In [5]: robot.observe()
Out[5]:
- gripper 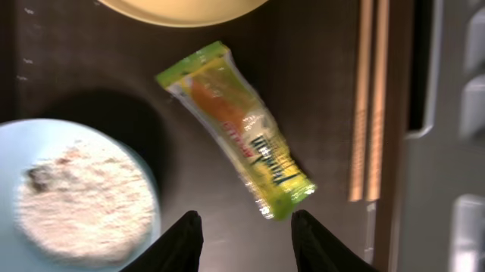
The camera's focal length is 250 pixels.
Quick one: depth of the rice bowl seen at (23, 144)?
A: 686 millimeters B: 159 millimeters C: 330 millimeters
B
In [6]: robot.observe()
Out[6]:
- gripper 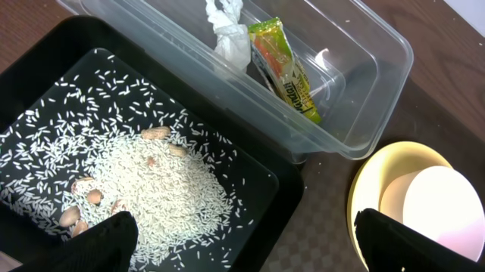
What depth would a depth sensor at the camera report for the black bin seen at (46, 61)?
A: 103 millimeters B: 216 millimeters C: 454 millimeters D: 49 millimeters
B
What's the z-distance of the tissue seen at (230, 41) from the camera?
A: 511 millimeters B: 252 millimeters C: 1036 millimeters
B
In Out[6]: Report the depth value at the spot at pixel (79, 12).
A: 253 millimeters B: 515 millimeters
A
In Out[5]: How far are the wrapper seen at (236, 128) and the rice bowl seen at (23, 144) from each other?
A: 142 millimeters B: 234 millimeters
A
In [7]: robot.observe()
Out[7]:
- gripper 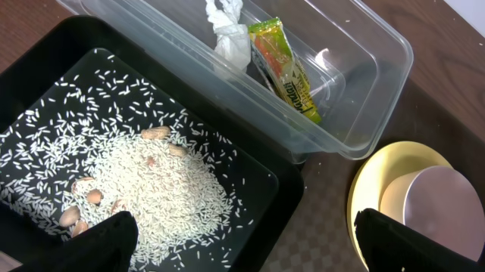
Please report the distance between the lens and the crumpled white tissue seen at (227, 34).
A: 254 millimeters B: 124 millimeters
A
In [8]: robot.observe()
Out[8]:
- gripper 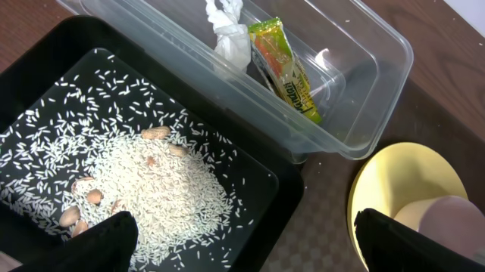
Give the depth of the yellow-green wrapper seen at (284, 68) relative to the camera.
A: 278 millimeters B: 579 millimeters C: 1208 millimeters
A
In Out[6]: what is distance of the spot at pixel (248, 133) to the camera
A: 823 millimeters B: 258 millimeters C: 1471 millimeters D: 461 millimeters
B
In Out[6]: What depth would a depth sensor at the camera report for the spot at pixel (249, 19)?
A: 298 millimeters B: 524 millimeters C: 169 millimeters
A
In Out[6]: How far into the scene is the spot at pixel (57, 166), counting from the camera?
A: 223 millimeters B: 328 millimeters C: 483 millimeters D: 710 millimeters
A
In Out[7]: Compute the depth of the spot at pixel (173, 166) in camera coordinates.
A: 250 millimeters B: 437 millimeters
A
